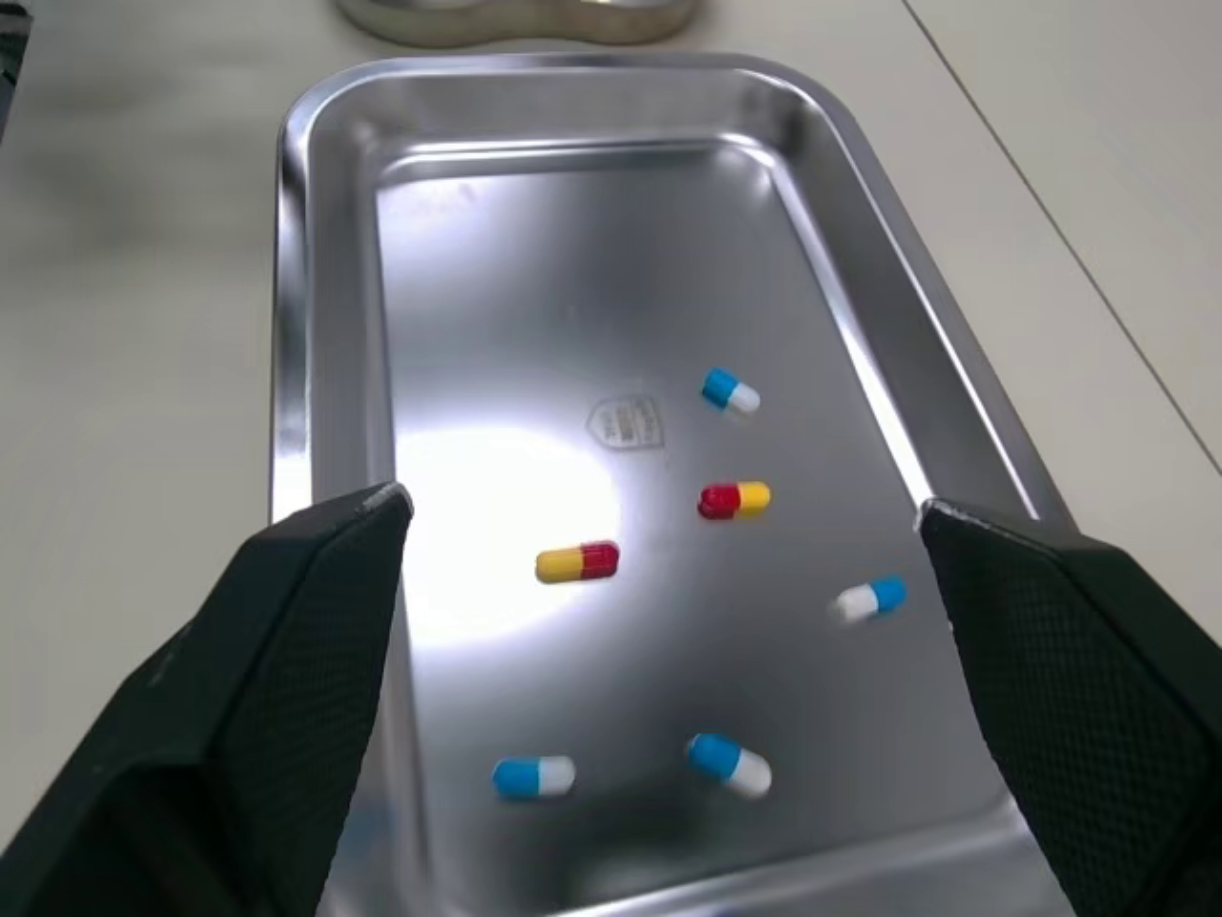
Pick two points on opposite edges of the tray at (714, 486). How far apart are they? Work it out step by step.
Physical span ≈ 20.7 cm
Edges: (273, 486), (1053, 486)
Span in pixels = 1053 - 273 = 780 px
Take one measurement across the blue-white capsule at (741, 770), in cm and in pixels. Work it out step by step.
Physical span ≈ 2.2 cm
Edges: (692, 741), (770, 787)
Span in pixels = √((770 - 692)² + (787 - 741)²) = 91 px
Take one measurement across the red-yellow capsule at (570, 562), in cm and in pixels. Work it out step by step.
Physical span ≈ 2.2 cm
Edges: (538, 566), (617, 558)
Span in pixels = √((617 - 538)² + (566 - 558)²) = 79 px
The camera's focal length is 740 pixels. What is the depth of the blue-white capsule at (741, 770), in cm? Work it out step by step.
Distance = focal length · physical span / span in pixels = 740 · 2.2 / 91 = 17.9 cm
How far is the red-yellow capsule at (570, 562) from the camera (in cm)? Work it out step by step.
Distance = focal length · physical span / span in pixels = 740 · 2.2 / 79 = 20.6 cm
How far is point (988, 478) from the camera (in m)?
0.214
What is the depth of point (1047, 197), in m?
0.304
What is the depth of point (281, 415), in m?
0.190
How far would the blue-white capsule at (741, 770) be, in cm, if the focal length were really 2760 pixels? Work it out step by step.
Distance = focal length · physical span / span in pixels = 2760 · 2.2 / 91 = 66.7 cm
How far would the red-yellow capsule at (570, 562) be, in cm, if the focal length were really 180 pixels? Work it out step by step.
Distance = focal length · physical span / span in pixels = 180 · 2.2 / 79 = 5.0 cm
